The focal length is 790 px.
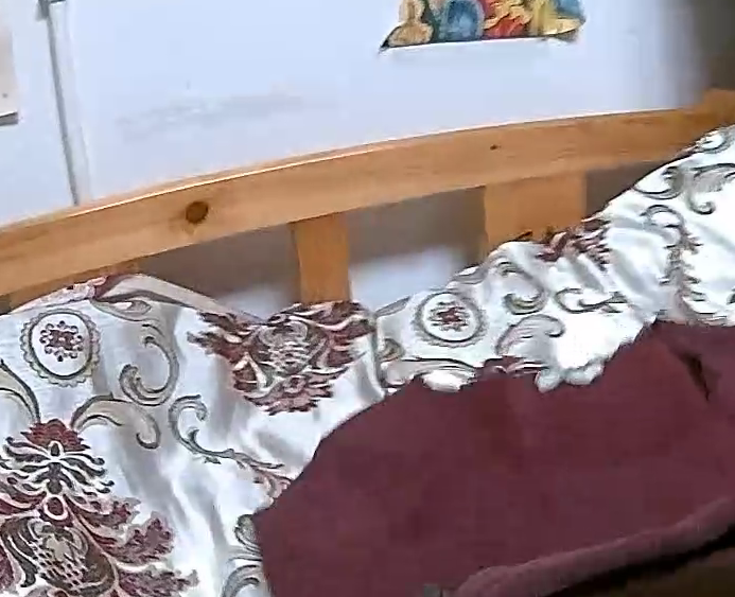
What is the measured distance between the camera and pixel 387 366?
0.643m

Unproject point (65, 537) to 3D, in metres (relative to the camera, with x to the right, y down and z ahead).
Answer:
(-0.185, 0.136, 0.440)

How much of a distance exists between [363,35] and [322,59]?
1.87 inches

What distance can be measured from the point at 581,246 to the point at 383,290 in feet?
0.642

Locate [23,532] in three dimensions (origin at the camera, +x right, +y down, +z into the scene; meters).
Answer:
(-0.205, 0.129, 0.423)

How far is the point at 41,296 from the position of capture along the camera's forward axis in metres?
0.641

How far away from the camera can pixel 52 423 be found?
51.8 cm

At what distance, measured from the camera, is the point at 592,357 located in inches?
23.95

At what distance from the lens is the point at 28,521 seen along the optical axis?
0.435 meters

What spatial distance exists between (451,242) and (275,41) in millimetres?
264

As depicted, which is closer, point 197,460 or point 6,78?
point 197,460

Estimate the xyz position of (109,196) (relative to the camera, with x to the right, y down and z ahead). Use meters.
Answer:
(-0.223, -0.092, 0.663)

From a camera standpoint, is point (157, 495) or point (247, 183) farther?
point (247, 183)

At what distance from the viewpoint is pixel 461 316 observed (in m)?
0.690

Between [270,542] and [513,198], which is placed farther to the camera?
[513,198]

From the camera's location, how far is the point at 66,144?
68.5cm

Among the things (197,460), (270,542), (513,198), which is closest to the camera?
(270,542)

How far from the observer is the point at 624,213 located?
2.441ft

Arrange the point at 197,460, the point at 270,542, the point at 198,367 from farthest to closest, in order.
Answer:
the point at 198,367 → the point at 197,460 → the point at 270,542

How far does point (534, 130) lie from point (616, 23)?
0.679 ft

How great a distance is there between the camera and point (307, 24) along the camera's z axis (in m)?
0.735

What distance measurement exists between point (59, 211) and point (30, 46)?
0.159 metres

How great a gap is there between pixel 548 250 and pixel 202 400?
359 millimetres
